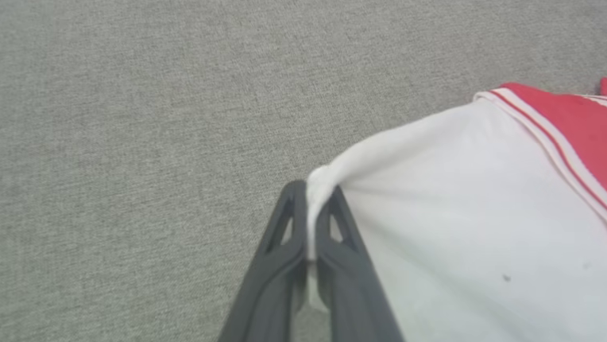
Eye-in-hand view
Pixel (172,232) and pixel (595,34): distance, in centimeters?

Just about 30.2 cm.

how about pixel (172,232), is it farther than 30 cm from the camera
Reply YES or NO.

NO

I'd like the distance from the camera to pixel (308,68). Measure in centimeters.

It's 22.6 cm away.

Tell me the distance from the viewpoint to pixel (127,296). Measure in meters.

About 0.162 m.

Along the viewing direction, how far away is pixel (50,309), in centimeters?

Around 15.8 cm.

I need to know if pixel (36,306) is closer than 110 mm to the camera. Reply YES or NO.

NO

